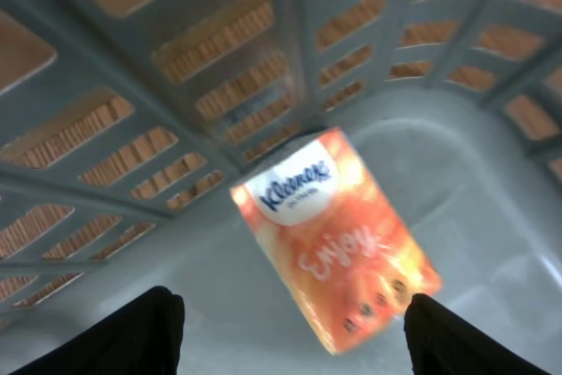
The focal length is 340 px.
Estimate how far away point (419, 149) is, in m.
0.156
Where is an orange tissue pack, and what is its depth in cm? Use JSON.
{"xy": [338, 245], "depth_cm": 12.5}
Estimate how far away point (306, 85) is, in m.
0.111
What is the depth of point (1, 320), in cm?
14.1
